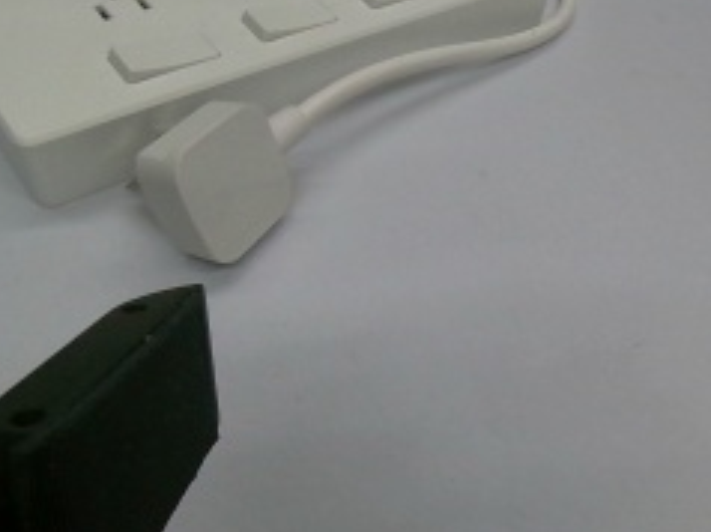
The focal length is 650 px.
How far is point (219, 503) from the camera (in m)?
0.151
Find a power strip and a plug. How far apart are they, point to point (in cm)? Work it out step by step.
Power strip: at (91, 40), depth ≈ 19.0 cm
Plug: at (216, 180), depth ≈ 16.8 cm
Difference in the image plane ≈ 6.5 cm
Depth difference = 19.0 − 16.8 = 2.2 cm
Distance = √(difference in the image plane² + depth difference²) = √(6.5² + 2.2²) = 6.9 cm
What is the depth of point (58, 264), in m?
0.175
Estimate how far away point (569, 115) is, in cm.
25.4
